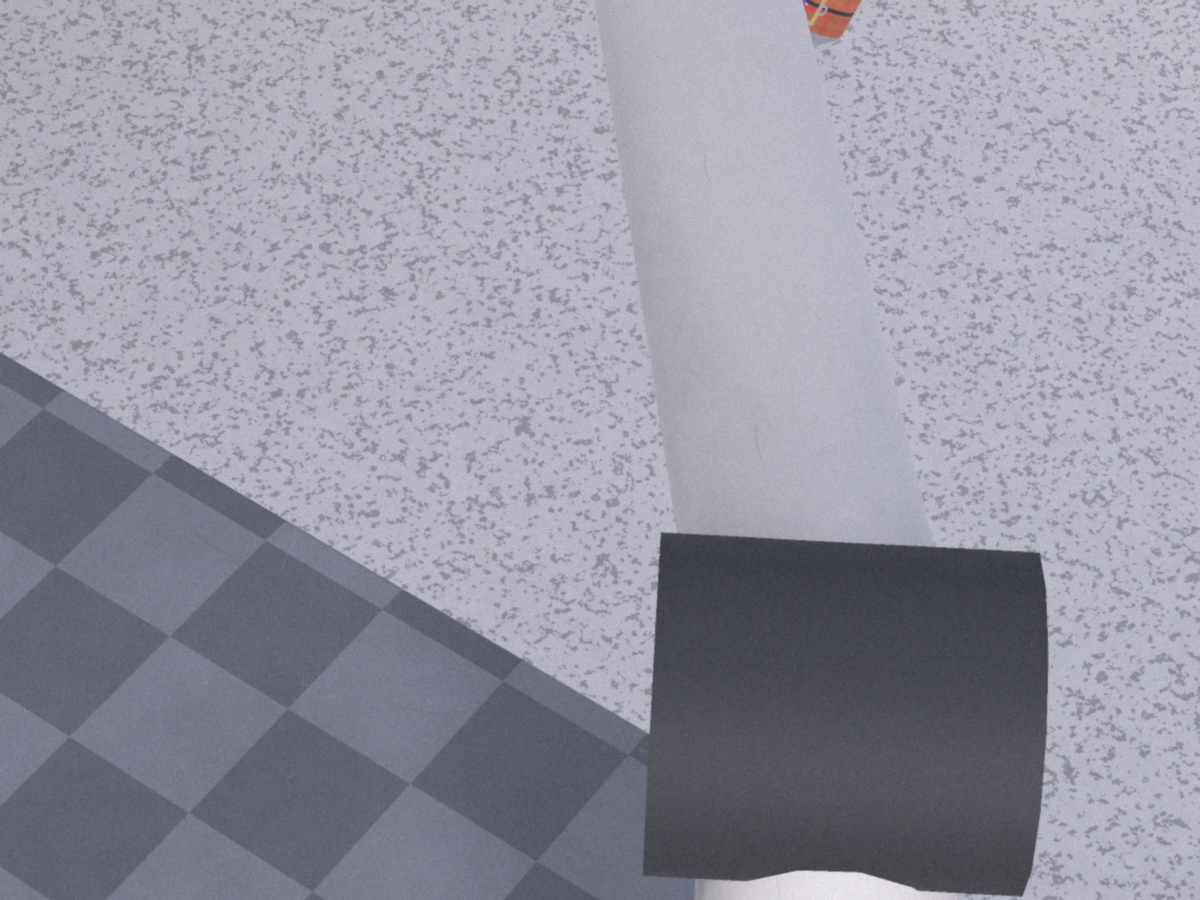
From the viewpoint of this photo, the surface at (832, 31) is 96.8 centimeters away.
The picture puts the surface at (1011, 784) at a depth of 52.1 centimeters.
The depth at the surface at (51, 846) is 84.3 centimeters.
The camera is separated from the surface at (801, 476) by 56.2 centimeters.
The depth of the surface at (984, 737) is 52.0 centimeters.
